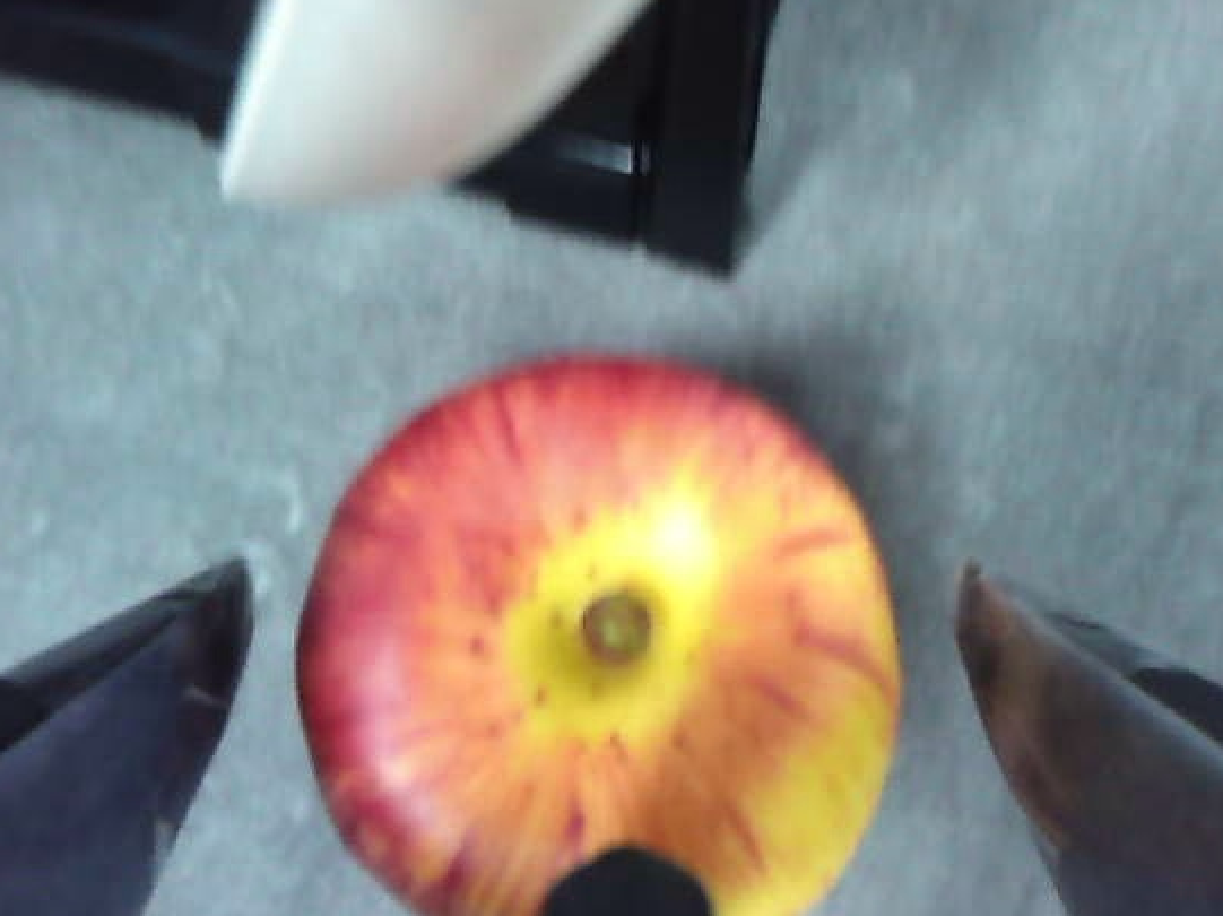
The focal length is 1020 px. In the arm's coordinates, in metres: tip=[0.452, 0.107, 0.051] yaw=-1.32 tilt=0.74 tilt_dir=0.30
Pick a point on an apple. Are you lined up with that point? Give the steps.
Apple: at (600, 643)
Going straight down, the gripper lands at: (609, 587)
Error right in the image ≈ 0.000 m
Error up in the image ≈ -0.010 m
Image right, in the arm's axes = (cos(yaw), sin(yaw)) = (cos(-1.32), sin(-1.32)) = (0.248, -0.969)
Image up, in the arm's axes = (-sin(yaw), cos(yaw)) = (0.969, 0.248)
Move = error right × image right + error up × image up = 0.000 × (0.248, -0.969) + (-0.010) × (0.969, 0.248) = (-0.010, -0.002) m
New position = tip + move = (0.452, 0.107) + (-0.010, -0.002) = (0.442, 0.105) m
Length of the move = √((-0.010)² + (-0.002)²) = 0.010 m
Lined up (within 0.02 m)? 0.010 < 0.02, so yes
